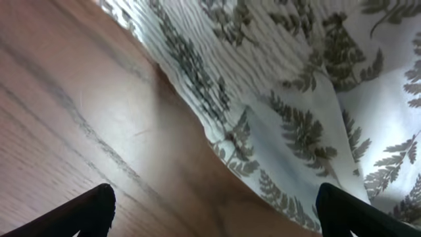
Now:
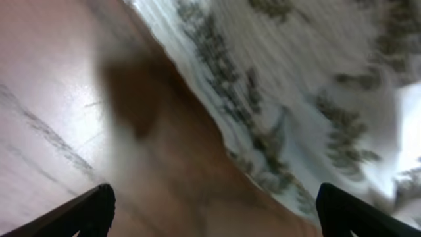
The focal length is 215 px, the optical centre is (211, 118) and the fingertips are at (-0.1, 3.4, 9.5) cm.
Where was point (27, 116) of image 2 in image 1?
[101, 144]
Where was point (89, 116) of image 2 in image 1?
[137, 141]
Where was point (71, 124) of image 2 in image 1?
[126, 147]
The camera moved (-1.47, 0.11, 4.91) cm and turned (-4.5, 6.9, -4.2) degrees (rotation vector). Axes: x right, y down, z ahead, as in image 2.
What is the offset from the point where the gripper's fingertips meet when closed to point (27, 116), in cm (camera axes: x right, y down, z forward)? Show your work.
In image 1: (101, 144)
Lens distortion: small
With the camera's turn undone = (101, 144) rotated by (4.5, -6.9, 4.2) degrees = (66, 119)
Parallax in x = 66 - 27 = 39 px
Pixels from centre = 66 - 211 = -145 px
Depth = (focal length * move right - pixels from centre * move ahead) / parallax = (215 * (-1.47) - (-145) * 4.91) / 39 = (-316.05 - (-711.95)) / 39 = 395.9 / 39 = 10.2 cm
Right of the camera ~ -8.9 cm
Down from the camera ~ -0.1 cm
From the fingertips = (right, down, depth) - fingertips = (-8.9, -0.1, 10.2) - (-0.1, 3.4, 9.5) = (-8.8, -3.5, 0.7) cm
Between the fingers? no
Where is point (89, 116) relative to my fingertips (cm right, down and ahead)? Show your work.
In image 1: (137, 141)
Lens distortion: small, but the shift is too small to rely on once the turn is undone
Depth by eye ~ 10.6 cm
Right of the camera = (x - centre x) * depth / focal length = (89 - 211) * 10.6 / 215 = -6.0 cm
Down from the camera = (y - centre y) * depth / focal length = (116 - 118) * 10.6 / 215 = -0.1 cm
From the fingertips = (right, down, depth) - fingertips = (-6.0, -0.1, 10.6) - (-0.1, 3.4, 9.5) = (-5.9, -3.5, 1.1) cm
Between the fingers? no
